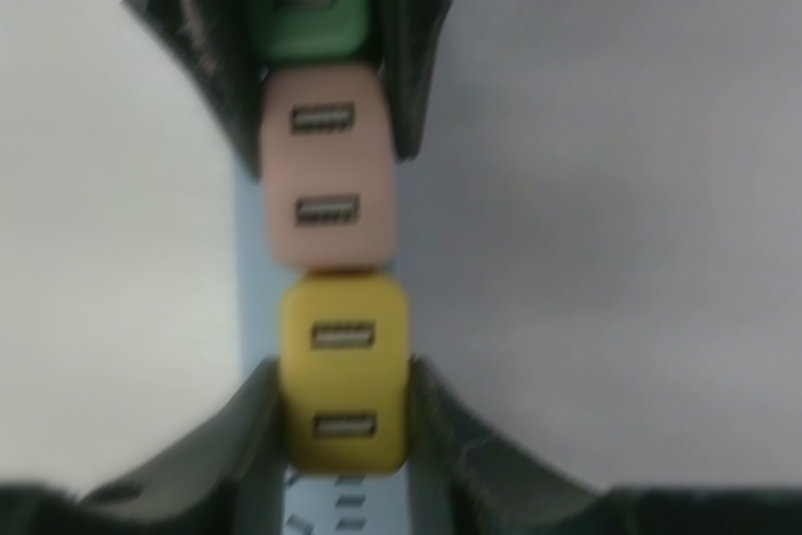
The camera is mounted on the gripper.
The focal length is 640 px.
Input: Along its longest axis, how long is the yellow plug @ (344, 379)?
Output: 0.040 m.
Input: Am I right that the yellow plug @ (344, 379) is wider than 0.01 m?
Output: Yes.
